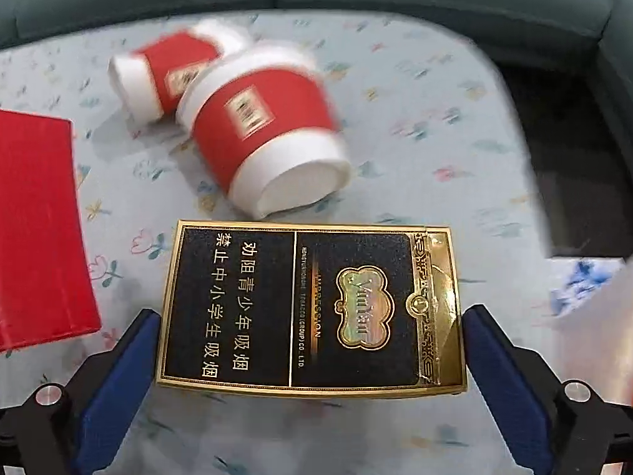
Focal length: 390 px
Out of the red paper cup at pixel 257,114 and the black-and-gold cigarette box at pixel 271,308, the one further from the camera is the red paper cup.
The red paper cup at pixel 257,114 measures 7.0 centimetres across.
